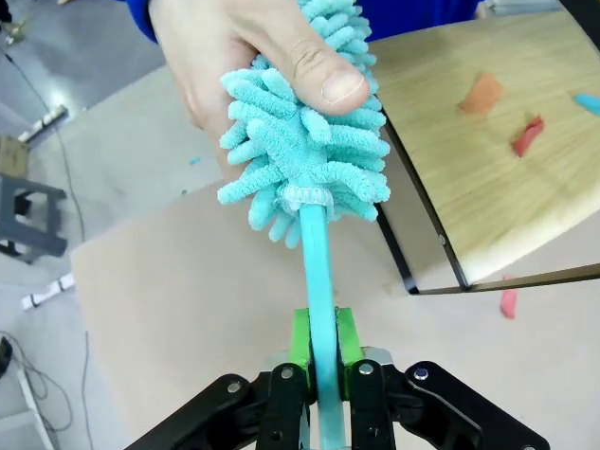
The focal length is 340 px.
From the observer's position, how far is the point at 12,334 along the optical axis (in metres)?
1.29

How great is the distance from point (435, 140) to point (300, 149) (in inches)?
5.79

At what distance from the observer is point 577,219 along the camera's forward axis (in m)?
0.20

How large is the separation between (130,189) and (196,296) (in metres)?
1.28

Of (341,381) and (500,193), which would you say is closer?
(341,381)

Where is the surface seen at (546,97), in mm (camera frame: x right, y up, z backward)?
(211, 111, -227)

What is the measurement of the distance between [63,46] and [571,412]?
2.69m

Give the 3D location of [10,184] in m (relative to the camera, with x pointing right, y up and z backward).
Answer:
(-1.249, 0.182, -1.102)

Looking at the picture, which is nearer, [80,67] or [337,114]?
[337,114]

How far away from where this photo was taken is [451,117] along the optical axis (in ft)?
0.75

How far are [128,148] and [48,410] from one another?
4.564ft

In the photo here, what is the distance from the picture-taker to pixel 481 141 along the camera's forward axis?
0.730ft

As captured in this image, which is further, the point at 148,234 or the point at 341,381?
the point at 148,234

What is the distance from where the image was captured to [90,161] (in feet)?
4.91

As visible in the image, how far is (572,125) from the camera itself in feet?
0.72

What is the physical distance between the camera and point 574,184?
211 millimetres

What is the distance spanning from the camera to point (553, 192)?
0.21 metres

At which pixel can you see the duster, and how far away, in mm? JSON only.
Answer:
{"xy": [309, 158], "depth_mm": 118}
